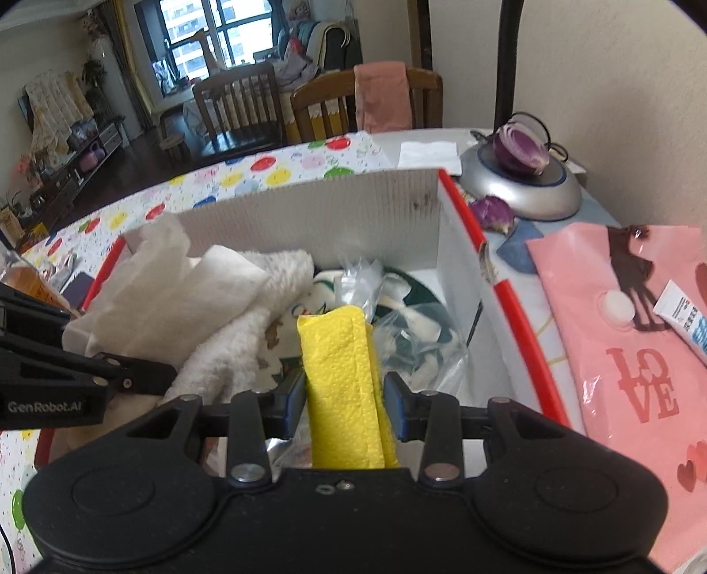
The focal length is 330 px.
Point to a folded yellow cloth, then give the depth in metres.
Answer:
(340, 375), 0.133 metres

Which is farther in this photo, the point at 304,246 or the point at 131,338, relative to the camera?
the point at 304,246

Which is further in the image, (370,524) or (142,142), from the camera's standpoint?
(142,142)

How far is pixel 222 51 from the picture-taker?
3.221 meters

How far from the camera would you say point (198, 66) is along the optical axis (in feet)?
10.714

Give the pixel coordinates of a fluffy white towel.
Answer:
(248, 322)

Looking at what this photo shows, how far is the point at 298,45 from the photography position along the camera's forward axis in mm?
2201

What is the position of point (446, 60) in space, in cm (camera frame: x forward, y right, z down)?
(68.3, 26.6, -64.8)

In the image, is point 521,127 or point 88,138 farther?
point 88,138

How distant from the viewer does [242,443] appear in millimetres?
70

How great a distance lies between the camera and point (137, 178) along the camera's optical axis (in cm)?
243.3

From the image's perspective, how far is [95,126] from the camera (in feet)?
8.630

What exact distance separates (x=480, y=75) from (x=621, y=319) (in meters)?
0.642

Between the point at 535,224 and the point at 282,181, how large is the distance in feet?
1.080

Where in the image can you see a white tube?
(685,318)

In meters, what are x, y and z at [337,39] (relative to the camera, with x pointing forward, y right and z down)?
(1.366, -0.057, -1.415)

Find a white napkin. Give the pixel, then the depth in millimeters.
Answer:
(429, 155), 425 millimeters

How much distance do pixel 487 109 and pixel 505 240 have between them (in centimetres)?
50.9

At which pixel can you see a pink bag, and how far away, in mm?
(619, 331), 205 mm

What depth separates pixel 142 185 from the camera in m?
2.295

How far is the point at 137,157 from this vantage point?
284.1cm

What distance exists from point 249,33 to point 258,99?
312.5 centimetres
